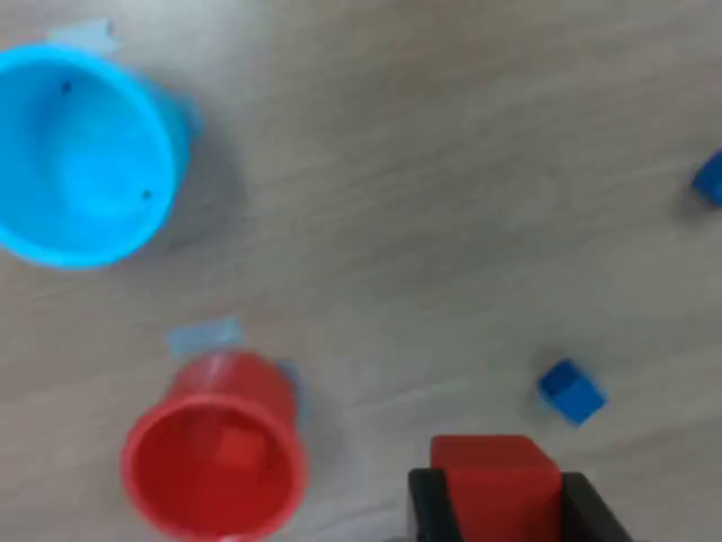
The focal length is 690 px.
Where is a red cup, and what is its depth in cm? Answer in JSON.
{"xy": [216, 475], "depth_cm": 42.0}
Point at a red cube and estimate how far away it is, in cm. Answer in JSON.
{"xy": [495, 480], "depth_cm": 14.1}
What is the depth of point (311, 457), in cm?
44.5
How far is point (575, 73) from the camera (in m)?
0.370
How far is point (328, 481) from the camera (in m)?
0.451
